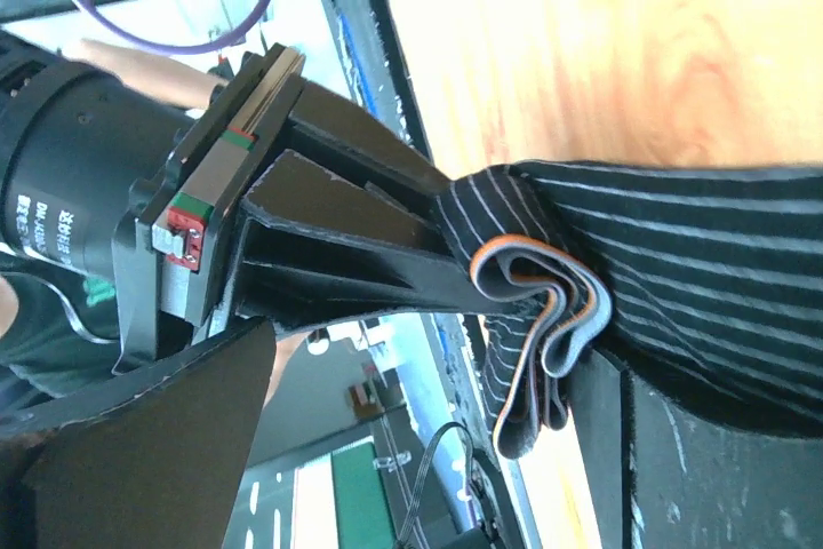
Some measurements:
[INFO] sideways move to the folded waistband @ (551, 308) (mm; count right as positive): 35
